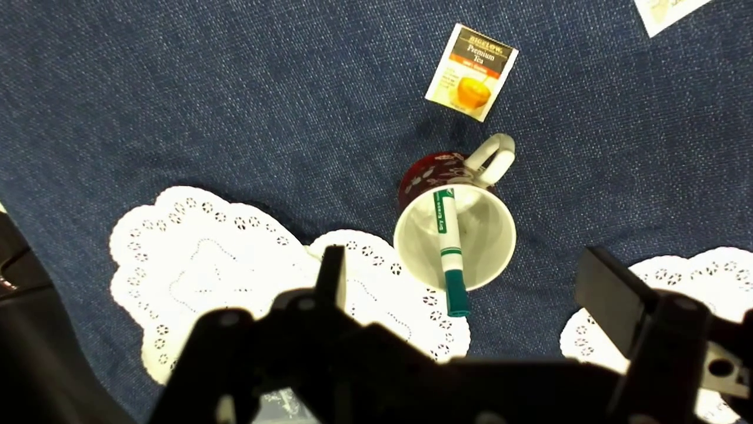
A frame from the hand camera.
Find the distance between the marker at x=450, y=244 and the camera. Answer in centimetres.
35.8 cm
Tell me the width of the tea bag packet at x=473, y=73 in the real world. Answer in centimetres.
5.7 cm
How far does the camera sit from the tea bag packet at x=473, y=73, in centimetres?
36.4 cm
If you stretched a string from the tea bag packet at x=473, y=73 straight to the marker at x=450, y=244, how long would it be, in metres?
0.145 m
